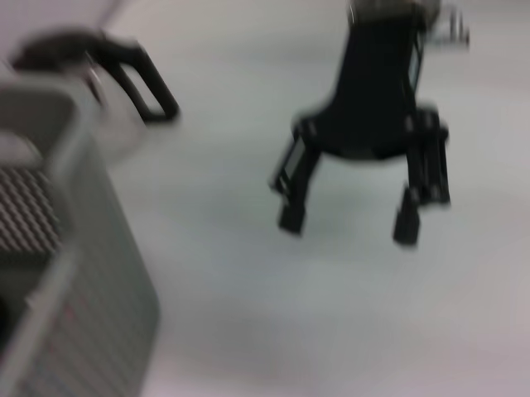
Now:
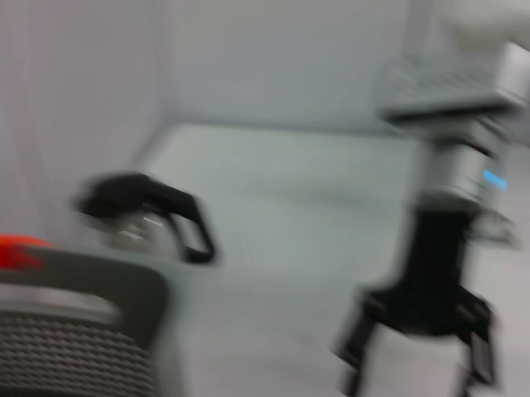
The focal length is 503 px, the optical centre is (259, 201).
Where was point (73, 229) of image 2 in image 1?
hidden
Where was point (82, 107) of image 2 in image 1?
out of view
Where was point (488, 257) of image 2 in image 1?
[480, 104]
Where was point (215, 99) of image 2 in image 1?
out of view
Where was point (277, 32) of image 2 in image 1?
out of view
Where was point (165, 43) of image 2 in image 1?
out of view
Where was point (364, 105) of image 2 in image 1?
out of view
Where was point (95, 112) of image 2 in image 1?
out of view
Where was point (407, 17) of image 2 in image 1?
out of view
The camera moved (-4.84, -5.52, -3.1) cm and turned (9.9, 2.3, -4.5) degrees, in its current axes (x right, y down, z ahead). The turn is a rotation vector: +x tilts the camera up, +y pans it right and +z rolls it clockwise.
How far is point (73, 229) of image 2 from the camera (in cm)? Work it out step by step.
In image 1: hidden, so can't triangulate
Depth ≈ 60.5 cm
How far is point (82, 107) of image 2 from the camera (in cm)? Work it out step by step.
In image 1: out of view, so can't triangulate
Depth ≈ 59.6 cm
